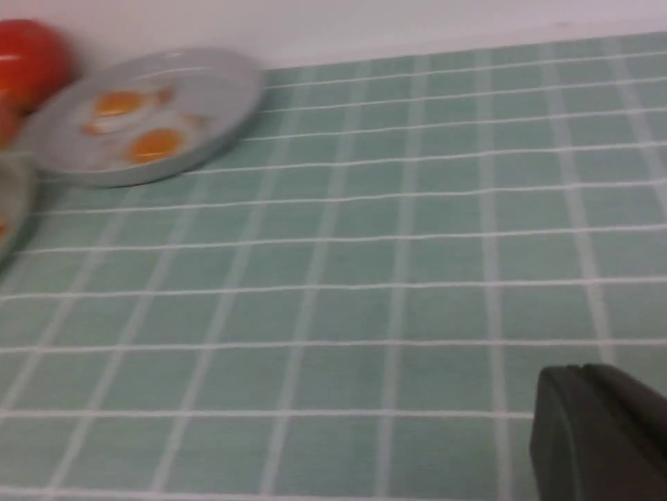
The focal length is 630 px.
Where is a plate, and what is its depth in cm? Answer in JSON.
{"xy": [215, 77], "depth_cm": 55.9}
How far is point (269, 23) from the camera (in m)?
0.54
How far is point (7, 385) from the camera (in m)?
0.33
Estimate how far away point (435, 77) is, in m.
0.50
